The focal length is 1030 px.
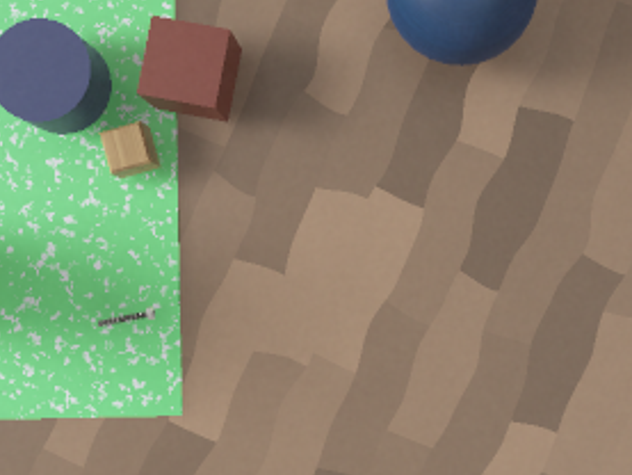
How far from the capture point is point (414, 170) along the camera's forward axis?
0.46 metres

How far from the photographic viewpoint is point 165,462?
0.46 meters

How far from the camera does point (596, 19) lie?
17.93 inches

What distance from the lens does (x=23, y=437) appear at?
464mm

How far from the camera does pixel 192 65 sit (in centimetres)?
43.3

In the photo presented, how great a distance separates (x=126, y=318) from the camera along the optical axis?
0.46 m

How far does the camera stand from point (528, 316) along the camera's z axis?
0.45 m
